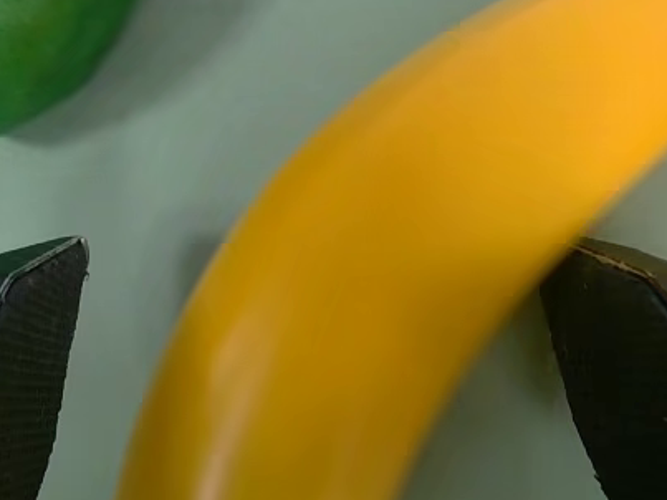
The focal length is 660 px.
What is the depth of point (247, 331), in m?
0.078
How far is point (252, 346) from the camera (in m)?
0.077
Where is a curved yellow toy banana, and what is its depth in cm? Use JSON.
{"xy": [331, 331], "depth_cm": 7.6}
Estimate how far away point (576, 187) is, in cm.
8.2
